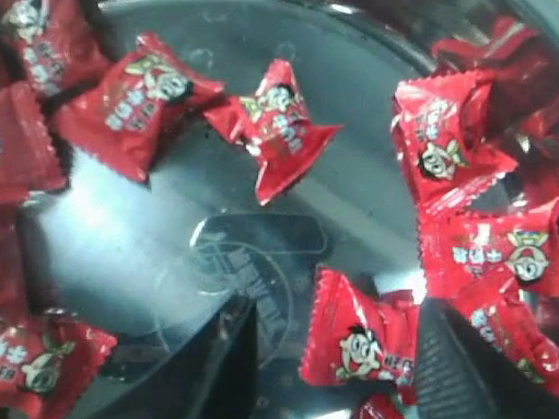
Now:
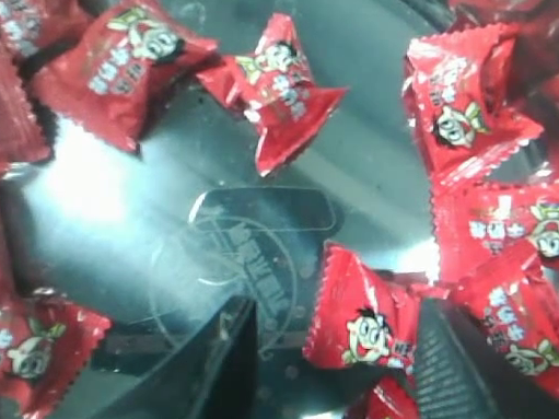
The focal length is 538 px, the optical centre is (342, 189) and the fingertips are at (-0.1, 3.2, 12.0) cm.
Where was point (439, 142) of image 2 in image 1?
[424, 175]
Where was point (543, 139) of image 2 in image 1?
[518, 172]
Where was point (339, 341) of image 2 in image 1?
[332, 359]
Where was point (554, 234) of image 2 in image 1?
[529, 260]
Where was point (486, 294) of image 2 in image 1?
[468, 316]
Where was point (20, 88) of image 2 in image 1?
[42, 123]
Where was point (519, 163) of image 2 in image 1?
[497, 194]
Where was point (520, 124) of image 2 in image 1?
[496, 159]
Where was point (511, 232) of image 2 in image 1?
[490, 257]
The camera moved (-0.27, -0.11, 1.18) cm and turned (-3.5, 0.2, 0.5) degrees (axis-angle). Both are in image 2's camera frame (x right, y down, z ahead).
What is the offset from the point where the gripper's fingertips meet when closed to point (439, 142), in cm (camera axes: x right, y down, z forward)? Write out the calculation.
Same point in image 1: (424, 175)
Lens distortion: small
Corrected for the turn = (424, 175) rotated by (3.5, -0.2, -0.5) degrees = (422, 141)
Parallax in x = 422 − 439 = -17 px
Pixels from centre = 422 − 342 = 80 px
Depth = (focal length × move right − pixels from centre × move ahead) ÷ parallax = (538 × (-0.27) − 80 × 1.18) ÷ (-17) = (-145.26 − 94.4) ÷ (-17) = -239.66 ÷ (-17) = 14.1 cm
Right of the camera = (x − centre x) × depth ÷ focal length = (439 − 342) × 14.1 ÷ 538 = 2.5 cm
Down from the camera = (y − centre y) × depth ÷ focal length = (142 − 189) × 14.1 ÷ 538 = -1.2 cm
Offset = (right, down, depth) − fingertips = (2.5, -1.2, 14.1) − (-0.1, 3.2, 12.0) = (2.6, -4.4, 2.1) cm
Between the fingers? no
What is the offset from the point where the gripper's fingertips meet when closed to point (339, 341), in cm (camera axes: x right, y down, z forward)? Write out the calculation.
Same point in image 1: (332, 359)
Lens distortion: small, but the shift is too small to rely on once the turn is undone
Depth ≈ 13.2 cm
Right of the camera = (x − centre x) × depth ÷ focal length = (339 − 342) × 13.2 ÷ 538 = -0.1 cm
Down from the camera = (y − centre y) × depth ÷ focal length = (341 − 189) × 13.2 ÷ 538 = 3.7 cm
Offset = (right, down, depth) − fingertips = (-0.1, 3.7, 13.2) − (-0.1, 3.2, 12.0) = (0.0, 0.5, 1.2) cm
Between the fingers? maybe
